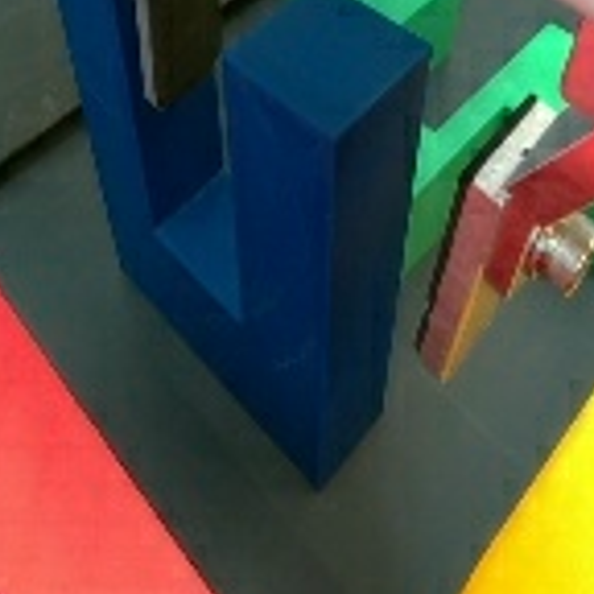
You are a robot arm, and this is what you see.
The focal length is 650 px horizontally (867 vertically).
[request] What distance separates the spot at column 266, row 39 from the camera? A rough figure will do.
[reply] Approximately 13 centimetres
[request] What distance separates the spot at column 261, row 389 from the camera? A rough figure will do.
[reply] Approximately 19 centimetres
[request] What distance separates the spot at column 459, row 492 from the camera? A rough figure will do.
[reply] Approximately 19 centimetres
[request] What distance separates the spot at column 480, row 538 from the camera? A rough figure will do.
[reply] Approximately 18 centimetres
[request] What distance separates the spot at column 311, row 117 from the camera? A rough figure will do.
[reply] Approximately 12 centimetres
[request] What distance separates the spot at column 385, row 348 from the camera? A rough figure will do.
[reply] Approximately 18 centimetres
